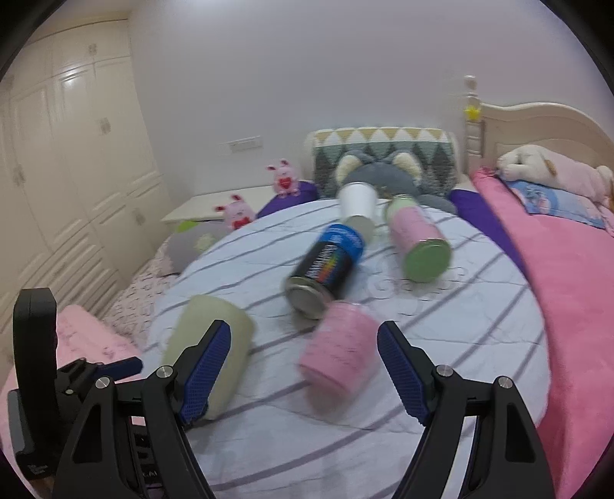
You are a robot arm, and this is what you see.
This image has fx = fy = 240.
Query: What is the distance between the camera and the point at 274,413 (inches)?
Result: approximately 7.1 inches
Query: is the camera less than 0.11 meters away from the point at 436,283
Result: no
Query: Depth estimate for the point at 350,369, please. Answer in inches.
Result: approximately 6.4 inches
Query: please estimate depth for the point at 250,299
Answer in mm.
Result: approximately 307 millimeters
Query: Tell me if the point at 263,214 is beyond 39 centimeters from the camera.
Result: yes
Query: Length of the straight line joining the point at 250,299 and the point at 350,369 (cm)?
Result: approximately 18.2 centimeters
